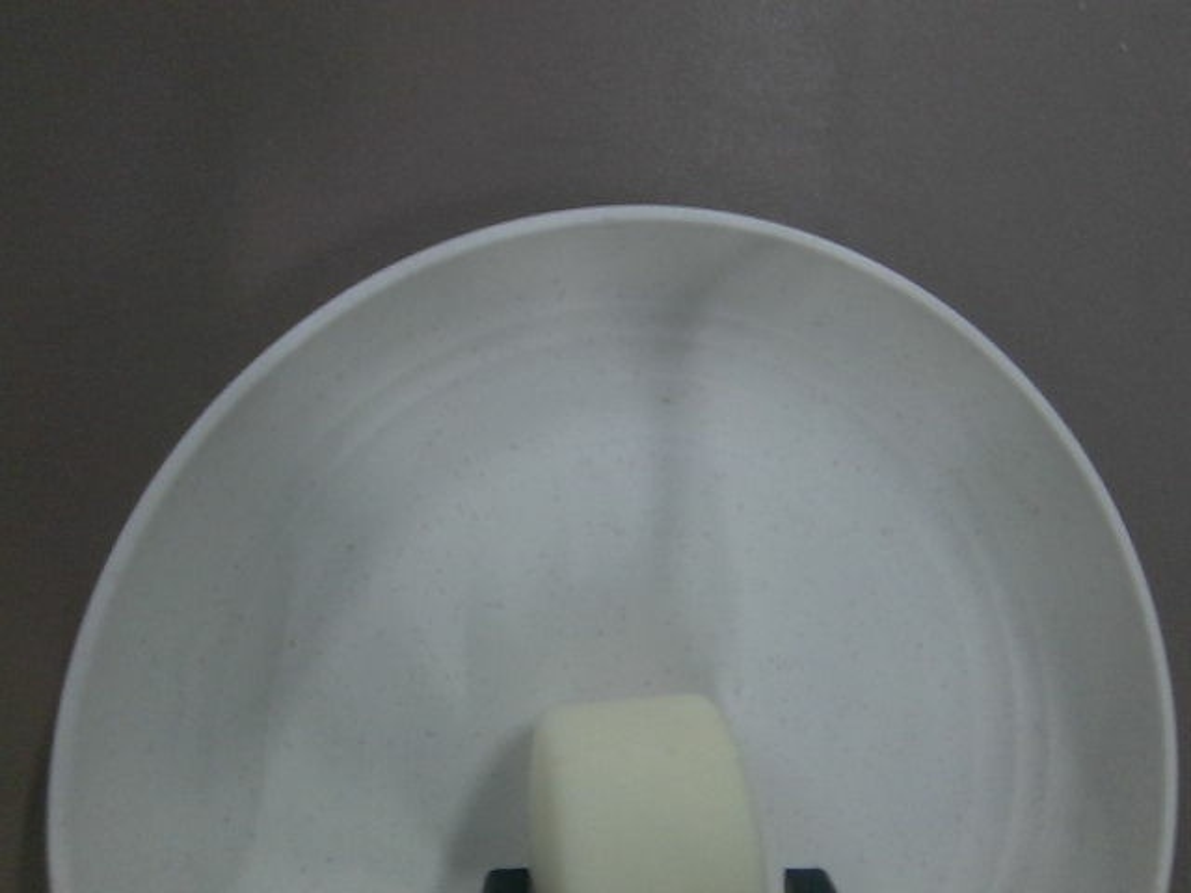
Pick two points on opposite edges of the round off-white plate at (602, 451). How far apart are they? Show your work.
True size ≈ 18.2 cm
Opposite edges: (116, 549), (1130, 549)
Size in the image = 1130 - 116 = 1014 px
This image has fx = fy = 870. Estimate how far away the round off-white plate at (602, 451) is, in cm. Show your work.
Depth = focal length × true size / size in the image = 870 × 18.2 / 1014 = 15.6 cm
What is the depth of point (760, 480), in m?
0.178
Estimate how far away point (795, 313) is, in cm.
17.1
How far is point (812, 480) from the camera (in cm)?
18.0
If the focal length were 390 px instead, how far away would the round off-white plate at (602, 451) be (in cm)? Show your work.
Depth = focal length × true size / size in the image = 390 × 18.2 / 1014 = 7.0 cm
